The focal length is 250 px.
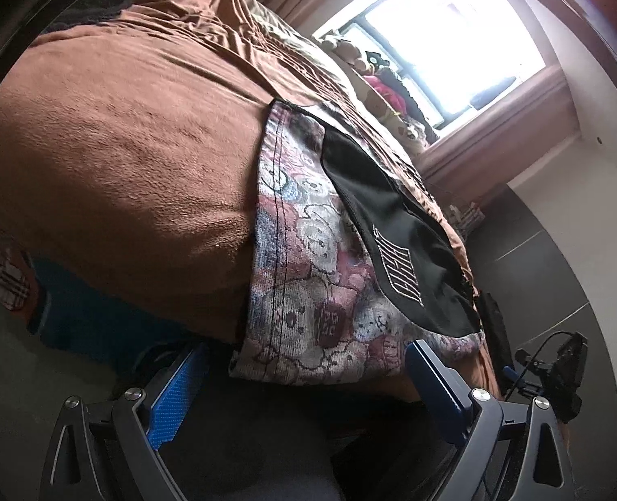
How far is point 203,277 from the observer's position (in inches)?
3.76

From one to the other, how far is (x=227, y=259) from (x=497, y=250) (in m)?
2.061

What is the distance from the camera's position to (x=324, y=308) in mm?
127

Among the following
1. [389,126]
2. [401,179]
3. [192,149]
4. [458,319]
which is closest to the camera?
[192,149]

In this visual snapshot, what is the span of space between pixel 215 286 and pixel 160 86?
16.2cm

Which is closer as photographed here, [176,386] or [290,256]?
[176,386]

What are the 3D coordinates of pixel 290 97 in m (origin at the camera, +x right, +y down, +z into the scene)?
(-0.033, -0.287, 0.399)

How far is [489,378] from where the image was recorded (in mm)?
365

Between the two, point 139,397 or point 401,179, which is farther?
point 401,179

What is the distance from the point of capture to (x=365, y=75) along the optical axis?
1.478 meters

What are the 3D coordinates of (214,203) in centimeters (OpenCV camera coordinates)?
(-4.4, -2.3, 11.0)

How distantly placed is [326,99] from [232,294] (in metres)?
0.658

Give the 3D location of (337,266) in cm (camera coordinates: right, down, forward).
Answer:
(1.8, 1.0, 15.1)

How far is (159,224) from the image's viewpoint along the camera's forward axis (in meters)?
0.084

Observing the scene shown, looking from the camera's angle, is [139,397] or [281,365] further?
[281,365]

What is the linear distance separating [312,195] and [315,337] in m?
0.103

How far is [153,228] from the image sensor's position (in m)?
0.083

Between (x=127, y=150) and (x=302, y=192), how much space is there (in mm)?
116

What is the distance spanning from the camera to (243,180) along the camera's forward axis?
13.9cm

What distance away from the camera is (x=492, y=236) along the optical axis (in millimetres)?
1608

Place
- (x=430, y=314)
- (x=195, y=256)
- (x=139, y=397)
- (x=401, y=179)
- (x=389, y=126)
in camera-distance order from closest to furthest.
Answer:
1. (x=139, y=397)
2. (x=195, y=256)
3. (x=430, y=314)
4. (x=401, y=179)
5. (x=389, y=126)

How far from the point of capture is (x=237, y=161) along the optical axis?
14.5cm

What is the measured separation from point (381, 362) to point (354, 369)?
2.6cm
